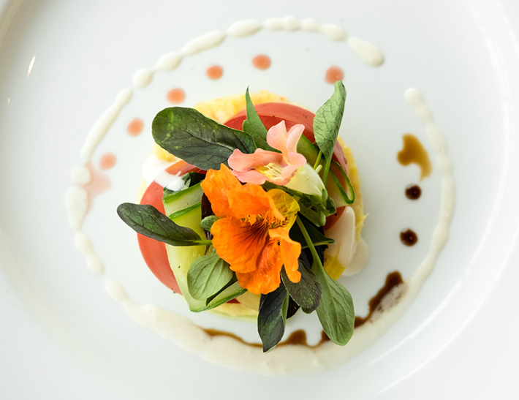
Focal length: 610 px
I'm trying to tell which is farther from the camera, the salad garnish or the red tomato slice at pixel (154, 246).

The red tomato slice.

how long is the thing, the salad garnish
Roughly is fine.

9cm.

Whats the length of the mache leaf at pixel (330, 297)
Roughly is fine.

4cm.

